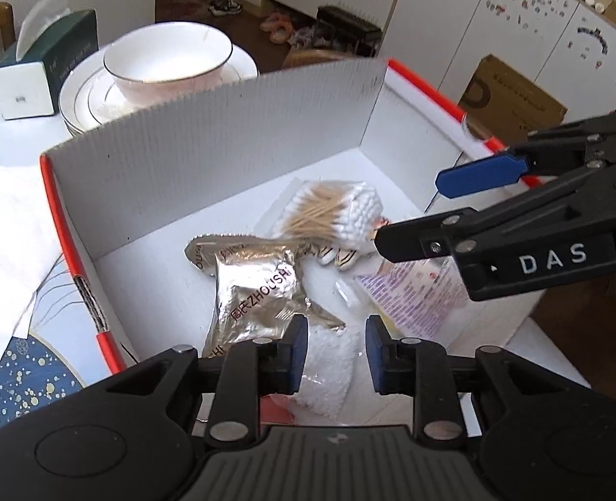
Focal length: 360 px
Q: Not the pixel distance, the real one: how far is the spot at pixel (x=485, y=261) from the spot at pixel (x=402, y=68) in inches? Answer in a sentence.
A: The vector from the spot at pixel (x=485, y=261) to the spot at pixel (x=402, y=68) has a length of 9 inches.
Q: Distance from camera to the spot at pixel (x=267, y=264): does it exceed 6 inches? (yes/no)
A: Yes
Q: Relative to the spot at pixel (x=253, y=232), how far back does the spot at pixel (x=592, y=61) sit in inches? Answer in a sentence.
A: Along the optical axis, the spot at pixel (x=592, y=61) is offset behind the spot at pixel (x=253, y=232) by 30 inches.
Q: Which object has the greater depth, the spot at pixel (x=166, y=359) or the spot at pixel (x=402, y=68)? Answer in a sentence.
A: In terms of distance to the camera, between the spot at pixel (x=166, y=359) and the spot at pixel (x=402, y=68) the larger belongs to the spot at pixel (x=402, y=68).
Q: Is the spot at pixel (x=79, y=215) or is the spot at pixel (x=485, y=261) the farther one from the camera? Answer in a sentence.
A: Of the spot at pixel (x=79, y=215) and the spot at pixel (x=485, y=261), the more remote from the camera is the spot at pixel (x=79, y=215).
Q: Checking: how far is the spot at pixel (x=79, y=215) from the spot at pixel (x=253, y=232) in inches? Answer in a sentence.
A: The 3D distance between the spot at pixel (x=79, y=215) and the spot at pixel (x=253, y=232) comes to 5 inches.
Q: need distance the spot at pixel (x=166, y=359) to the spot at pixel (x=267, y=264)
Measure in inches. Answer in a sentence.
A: The Euclidean distance from the spot at pixel (x=166, y=359) to the spot at pixel (x=267, y=264) measures 5 inches.
